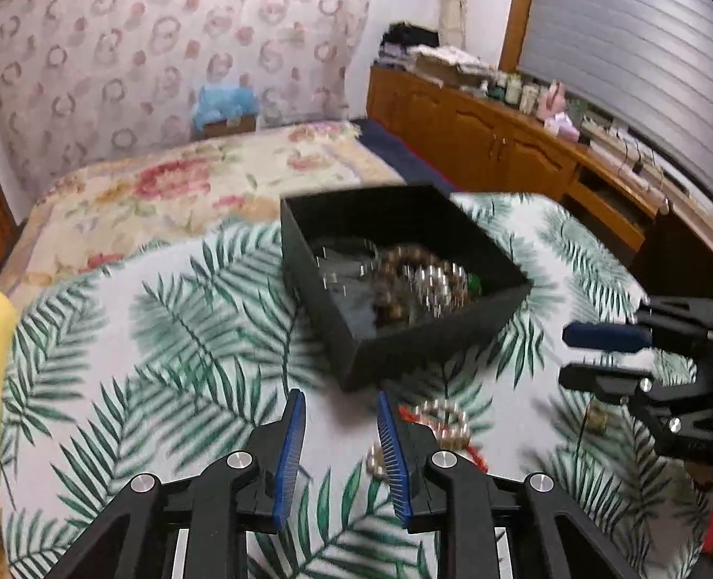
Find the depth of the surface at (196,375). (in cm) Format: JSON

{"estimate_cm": 17.3}

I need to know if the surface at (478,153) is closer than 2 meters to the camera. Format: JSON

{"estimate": true}

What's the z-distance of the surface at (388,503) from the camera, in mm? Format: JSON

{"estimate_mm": 139}

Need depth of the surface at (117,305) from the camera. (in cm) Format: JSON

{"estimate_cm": 19.7}

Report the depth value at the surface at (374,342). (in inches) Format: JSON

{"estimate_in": 5.7}

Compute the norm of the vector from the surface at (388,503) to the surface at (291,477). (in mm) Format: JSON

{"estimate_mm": 90}

